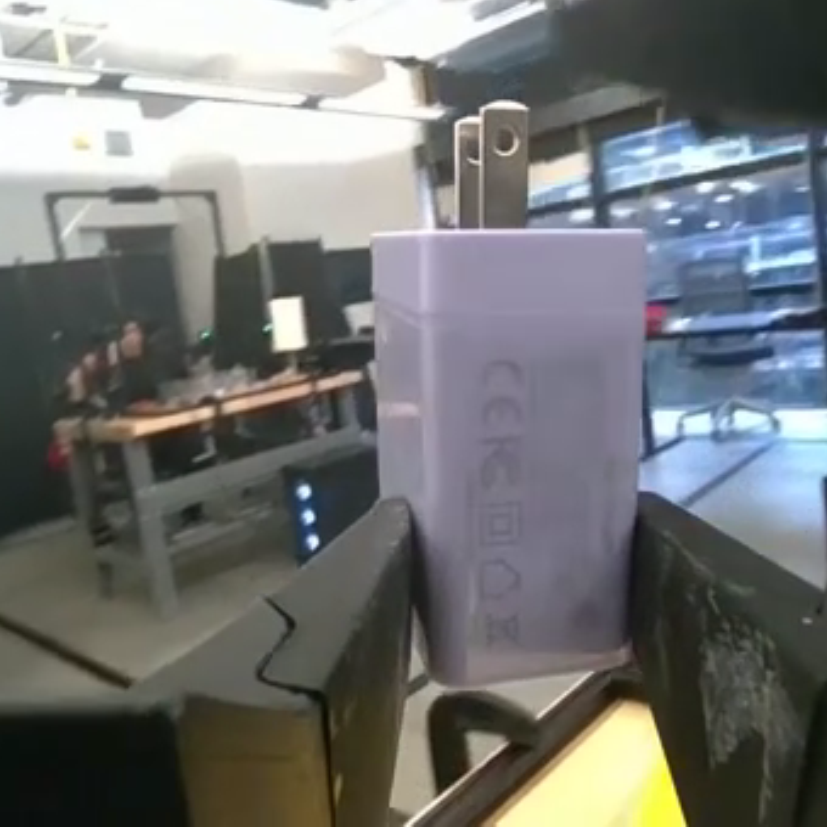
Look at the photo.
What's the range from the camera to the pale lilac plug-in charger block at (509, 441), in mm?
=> ~91 millimetres
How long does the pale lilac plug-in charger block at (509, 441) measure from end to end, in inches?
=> ~2.1 inches
